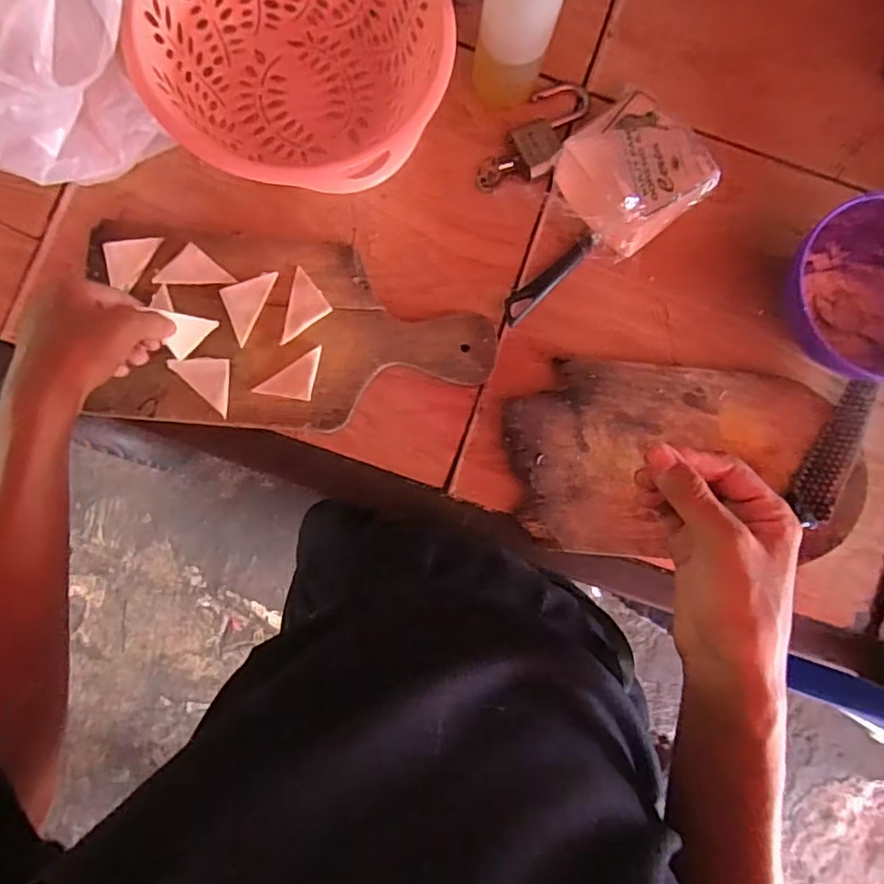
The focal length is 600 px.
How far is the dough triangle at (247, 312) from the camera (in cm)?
50.2
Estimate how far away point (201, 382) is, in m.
0.488
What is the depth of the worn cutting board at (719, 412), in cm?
51.8
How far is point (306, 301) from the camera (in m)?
0.505
